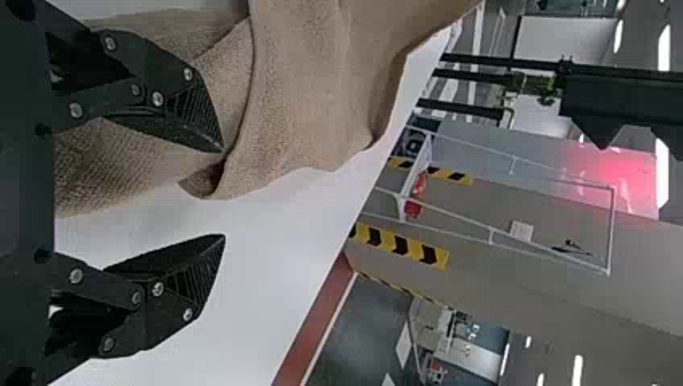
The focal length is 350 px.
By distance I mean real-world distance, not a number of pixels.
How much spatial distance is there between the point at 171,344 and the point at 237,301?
7.9 cm

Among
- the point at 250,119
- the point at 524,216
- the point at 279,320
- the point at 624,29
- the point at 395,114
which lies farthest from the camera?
the point at 624,29

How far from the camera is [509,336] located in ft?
39.033

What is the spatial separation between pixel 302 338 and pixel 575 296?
176.1 centimetres

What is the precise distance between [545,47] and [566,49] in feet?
1.866

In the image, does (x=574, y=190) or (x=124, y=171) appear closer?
(x=124, y=171)

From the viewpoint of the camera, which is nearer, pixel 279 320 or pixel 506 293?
pixel 279 320

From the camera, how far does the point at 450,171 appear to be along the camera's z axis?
2.525 metres

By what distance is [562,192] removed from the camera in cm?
225.7

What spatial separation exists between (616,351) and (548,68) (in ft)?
5.656

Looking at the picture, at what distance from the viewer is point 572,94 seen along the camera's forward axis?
6.018 feet

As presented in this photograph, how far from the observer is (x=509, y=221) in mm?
2210

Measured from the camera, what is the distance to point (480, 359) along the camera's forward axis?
12.348 meters

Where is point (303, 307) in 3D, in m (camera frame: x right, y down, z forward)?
(-0.063, 0.169, 0.507)

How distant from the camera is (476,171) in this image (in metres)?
2.473

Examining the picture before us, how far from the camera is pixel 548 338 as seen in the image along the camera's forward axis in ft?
7.732

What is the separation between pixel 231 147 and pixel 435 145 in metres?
2.470

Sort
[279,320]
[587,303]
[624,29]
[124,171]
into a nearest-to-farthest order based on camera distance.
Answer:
[124,171] < [279,320] < [587,303] < [624,29]

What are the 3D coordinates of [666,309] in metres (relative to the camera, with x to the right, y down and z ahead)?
(1.608, 0.596, 1.750)

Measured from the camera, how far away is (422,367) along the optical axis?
11.015 metres

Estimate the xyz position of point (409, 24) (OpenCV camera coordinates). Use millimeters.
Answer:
(79, -208, 433)

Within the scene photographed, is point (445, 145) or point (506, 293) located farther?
point (445, 145)

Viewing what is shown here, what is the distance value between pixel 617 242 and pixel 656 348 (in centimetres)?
56.9
